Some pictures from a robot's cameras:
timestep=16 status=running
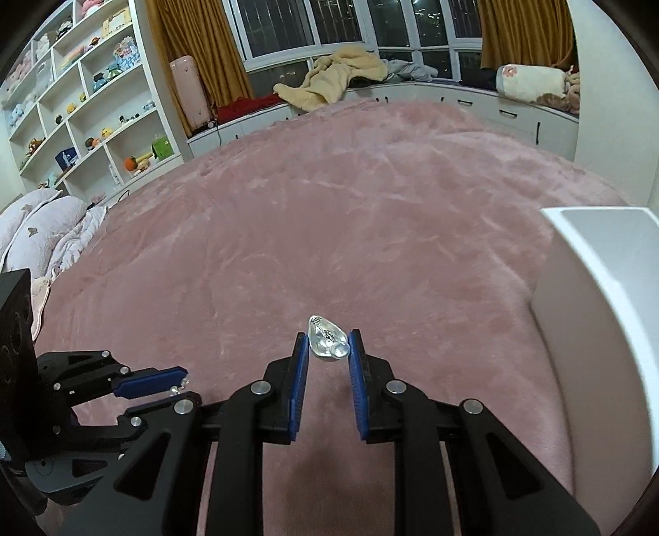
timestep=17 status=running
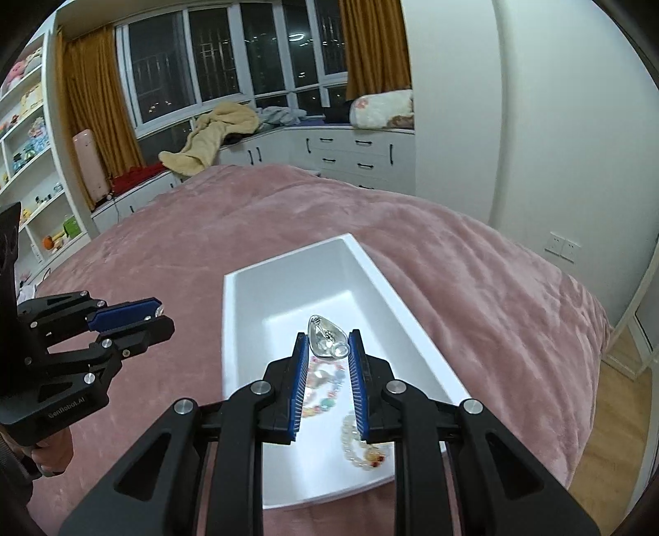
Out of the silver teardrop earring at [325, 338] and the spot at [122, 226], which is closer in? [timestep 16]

silver teardrop earring at [325, 338]

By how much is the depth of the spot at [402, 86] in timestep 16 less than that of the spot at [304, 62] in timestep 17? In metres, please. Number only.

0.498

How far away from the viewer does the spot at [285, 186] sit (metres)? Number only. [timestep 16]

0.375

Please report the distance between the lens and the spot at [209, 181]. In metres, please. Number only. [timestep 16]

0.458

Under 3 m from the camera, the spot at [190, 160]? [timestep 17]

yes

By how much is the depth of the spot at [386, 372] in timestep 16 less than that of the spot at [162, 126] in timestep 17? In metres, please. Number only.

1.536

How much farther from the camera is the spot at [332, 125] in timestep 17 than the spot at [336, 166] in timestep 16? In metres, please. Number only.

1.273

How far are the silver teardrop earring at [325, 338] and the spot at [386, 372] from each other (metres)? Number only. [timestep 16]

0.038

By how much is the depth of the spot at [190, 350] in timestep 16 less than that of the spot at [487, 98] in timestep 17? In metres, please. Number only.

0.388

